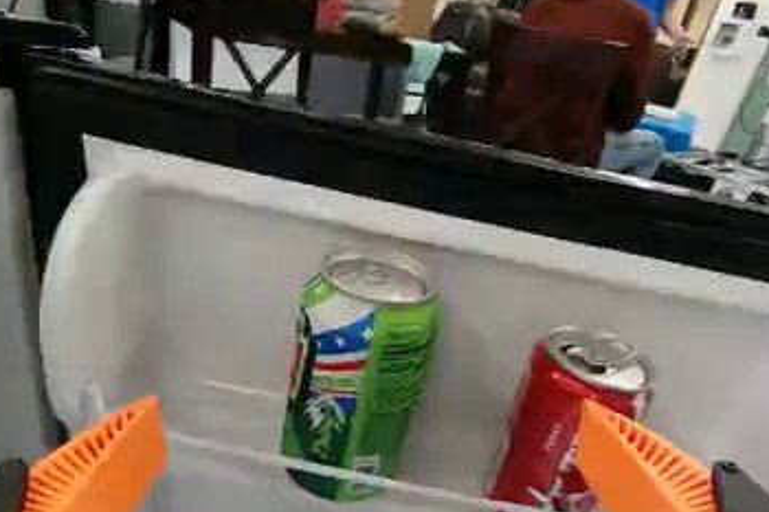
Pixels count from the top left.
Is it untrue that the green can at pixel [368, 310] is not right of the red can at pixel [578, 365]?
[A] yes [B] no
Answer: B
Should a gripper that must stay clear of the green can at pixel [368, 310] avoid moving right from the red can at pixel [578, 365], as seen by the camera?
[A] no [B] yes
Answer: A
